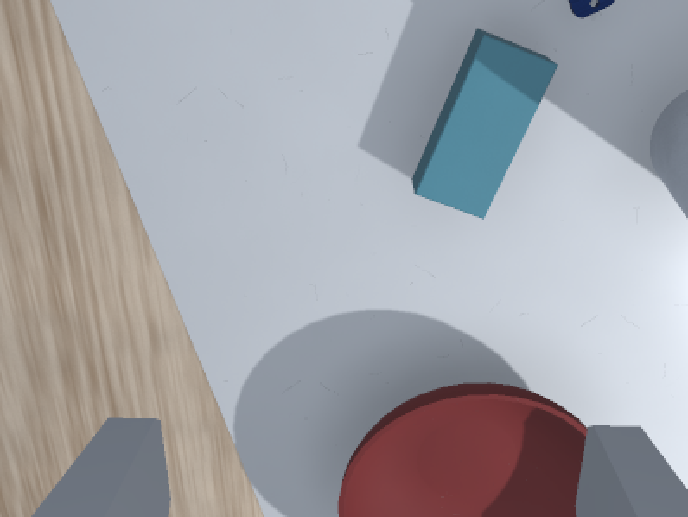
- What distance is the surface at (137, 59) from the camera at? Answer in inches. Number only.
= 13.5
- camera to the bowl at (467, 497) distance pls
Answer in inches. Number only.
= 17.5
- whats closer to the camera the block at (483, 123) or the surface at (543, 365)
= block at (483, 123)
